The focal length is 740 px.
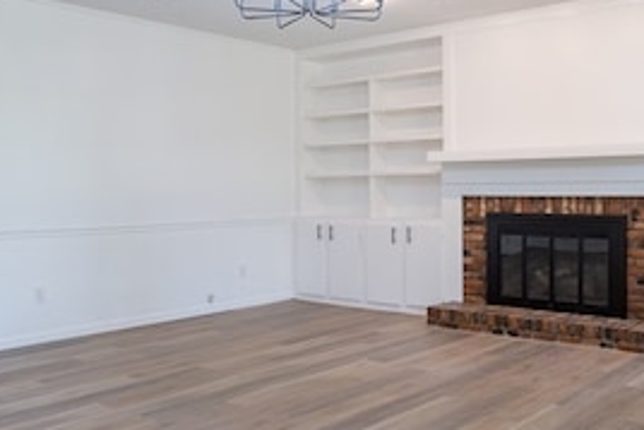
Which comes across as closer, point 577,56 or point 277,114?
point 577,56

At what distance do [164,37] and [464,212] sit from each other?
3170 millimetres

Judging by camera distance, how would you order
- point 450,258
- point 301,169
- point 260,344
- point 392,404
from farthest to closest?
point 301,169 → point 450,258 → point 260,344 → point 392,404

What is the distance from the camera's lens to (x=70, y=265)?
6161mm

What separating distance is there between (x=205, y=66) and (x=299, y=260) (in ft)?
7.50

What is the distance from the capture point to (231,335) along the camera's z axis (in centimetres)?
612

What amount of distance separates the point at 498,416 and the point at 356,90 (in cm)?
477

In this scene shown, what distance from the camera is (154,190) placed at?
6.78m

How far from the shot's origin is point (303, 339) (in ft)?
19.3

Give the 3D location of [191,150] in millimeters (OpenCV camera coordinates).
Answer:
(-1232, -623, 7078)

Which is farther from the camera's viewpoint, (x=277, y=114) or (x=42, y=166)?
(x=277, y=114)

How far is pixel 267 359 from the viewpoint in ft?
17.2

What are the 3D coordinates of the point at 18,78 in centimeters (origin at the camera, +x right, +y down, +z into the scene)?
(-234, -106, 580)

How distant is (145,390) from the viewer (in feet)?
14.8

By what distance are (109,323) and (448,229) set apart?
10.1ft

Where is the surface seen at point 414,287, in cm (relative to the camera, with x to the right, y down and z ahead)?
(88, 67, 699)

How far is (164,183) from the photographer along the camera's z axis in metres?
6.85

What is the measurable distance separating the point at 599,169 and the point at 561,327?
51.0 inches

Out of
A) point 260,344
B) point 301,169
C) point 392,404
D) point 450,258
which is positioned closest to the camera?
point 392,404

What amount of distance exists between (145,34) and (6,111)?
1.48 meters

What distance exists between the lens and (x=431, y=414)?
3.94m

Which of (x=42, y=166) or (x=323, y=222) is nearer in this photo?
(x=42, y=166)

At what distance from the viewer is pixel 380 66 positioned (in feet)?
25.3
